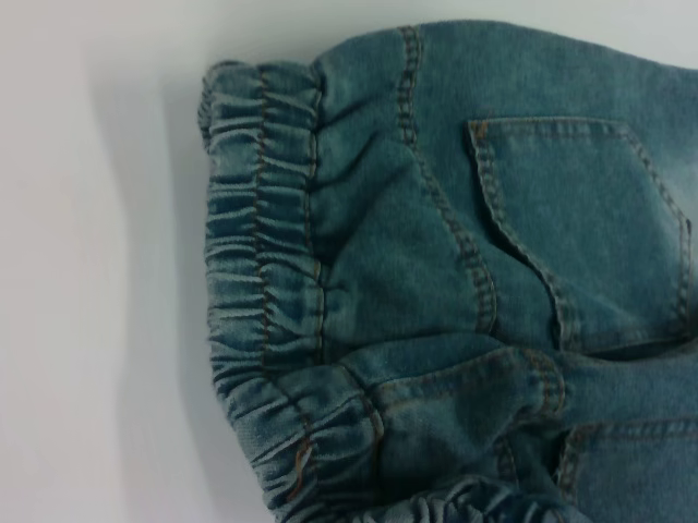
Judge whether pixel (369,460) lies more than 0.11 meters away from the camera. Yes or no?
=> yes
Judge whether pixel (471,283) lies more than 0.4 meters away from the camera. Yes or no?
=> no
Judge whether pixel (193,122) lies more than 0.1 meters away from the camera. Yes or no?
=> yes
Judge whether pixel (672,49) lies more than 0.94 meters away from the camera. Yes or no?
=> no
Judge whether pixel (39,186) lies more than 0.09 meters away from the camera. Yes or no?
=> yes
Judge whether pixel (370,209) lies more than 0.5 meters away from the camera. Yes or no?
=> no
